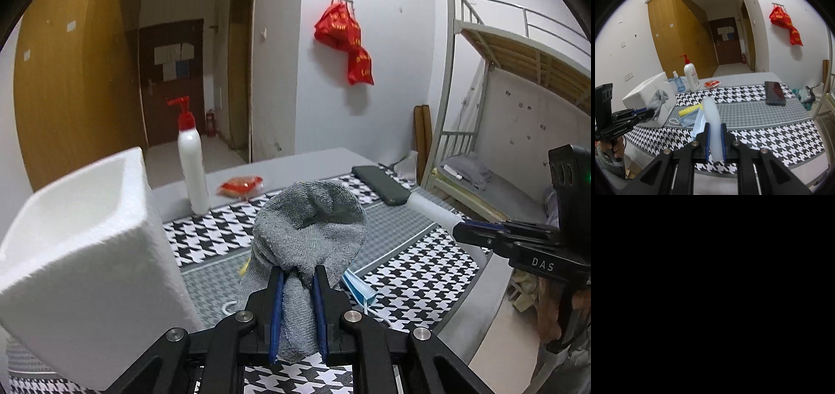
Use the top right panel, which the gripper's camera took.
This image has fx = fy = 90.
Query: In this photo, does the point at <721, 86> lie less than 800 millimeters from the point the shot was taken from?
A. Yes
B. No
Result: A.
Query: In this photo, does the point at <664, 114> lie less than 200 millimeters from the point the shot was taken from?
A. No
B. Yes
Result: A.
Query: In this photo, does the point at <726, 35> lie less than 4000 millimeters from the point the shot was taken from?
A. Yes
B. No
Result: A.
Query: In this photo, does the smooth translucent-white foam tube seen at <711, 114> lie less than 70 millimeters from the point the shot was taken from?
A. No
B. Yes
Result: A.
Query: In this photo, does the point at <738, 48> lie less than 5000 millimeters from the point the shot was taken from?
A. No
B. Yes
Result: B.
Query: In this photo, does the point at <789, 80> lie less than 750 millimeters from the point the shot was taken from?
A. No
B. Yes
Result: A.
